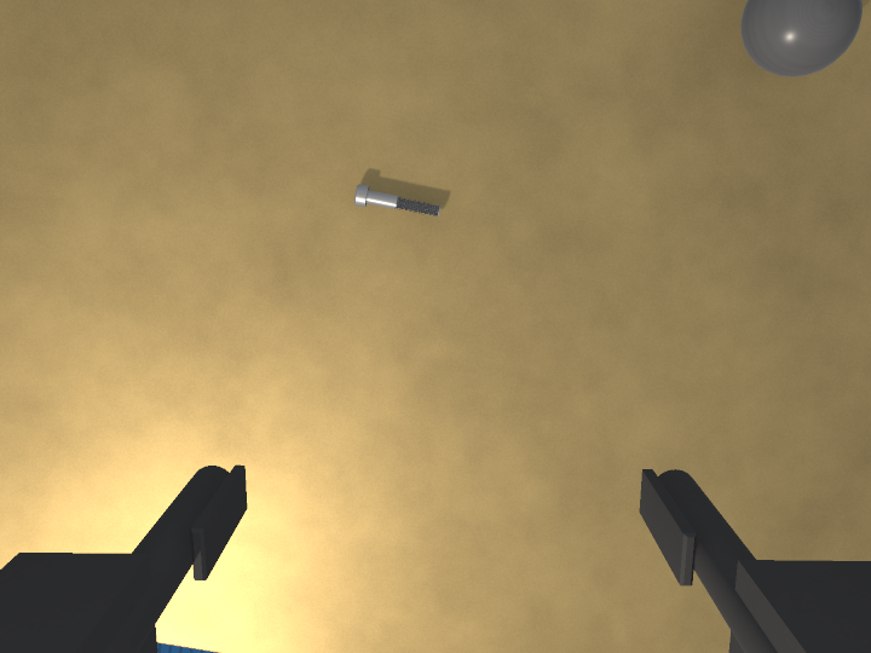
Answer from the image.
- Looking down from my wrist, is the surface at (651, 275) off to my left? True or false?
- false
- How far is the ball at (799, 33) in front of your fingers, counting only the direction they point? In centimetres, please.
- 16.4 centimetres
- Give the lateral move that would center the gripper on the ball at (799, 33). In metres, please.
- right by 0.131 metres
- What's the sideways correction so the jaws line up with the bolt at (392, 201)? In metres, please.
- left by 0.022 metres
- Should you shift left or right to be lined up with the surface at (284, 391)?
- left
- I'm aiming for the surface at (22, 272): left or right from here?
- left
